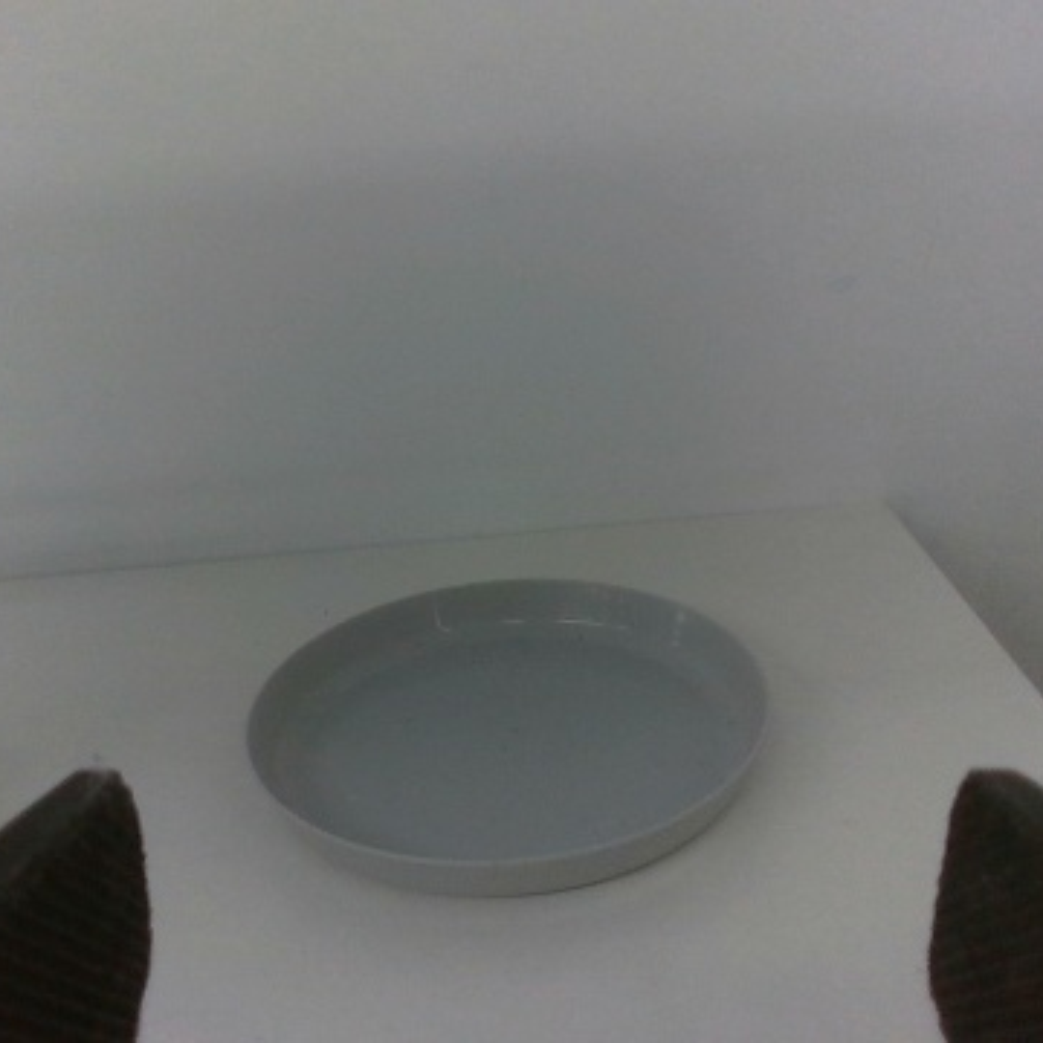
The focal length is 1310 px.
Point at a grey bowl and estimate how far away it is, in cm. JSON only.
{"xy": [508, 728], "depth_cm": 48.6}
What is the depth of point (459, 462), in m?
0.645
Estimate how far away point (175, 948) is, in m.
0.395
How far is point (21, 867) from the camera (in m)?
0.095
